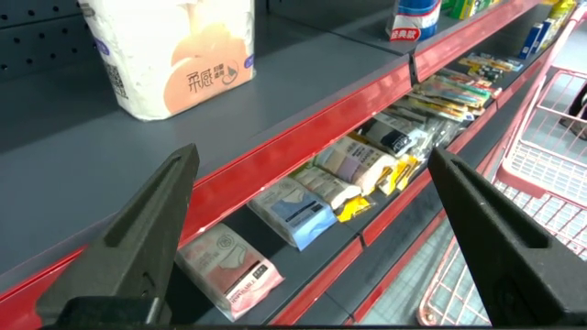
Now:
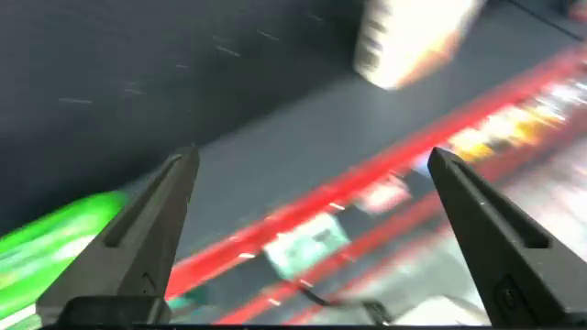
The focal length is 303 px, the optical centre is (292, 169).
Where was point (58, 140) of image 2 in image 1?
out of view
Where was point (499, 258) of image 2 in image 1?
on the gripper
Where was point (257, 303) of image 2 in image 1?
out of view
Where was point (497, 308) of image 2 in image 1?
on the gripper
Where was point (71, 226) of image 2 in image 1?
out of view
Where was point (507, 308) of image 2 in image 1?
on the gripper
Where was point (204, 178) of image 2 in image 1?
out of view
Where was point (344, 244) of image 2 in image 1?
out of view
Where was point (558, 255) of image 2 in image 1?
on the gripper
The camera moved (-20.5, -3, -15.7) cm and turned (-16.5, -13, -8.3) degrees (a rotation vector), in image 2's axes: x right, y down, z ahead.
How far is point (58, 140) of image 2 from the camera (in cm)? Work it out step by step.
Same point in image 1: out of view, so can't triangulate
Estimated depth ≈ 51.0 cm
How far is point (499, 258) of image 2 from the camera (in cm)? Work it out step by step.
Same point in image 1: it moves with the camera, so can't triangulate
Estimated depth ≈ 8.3 cm
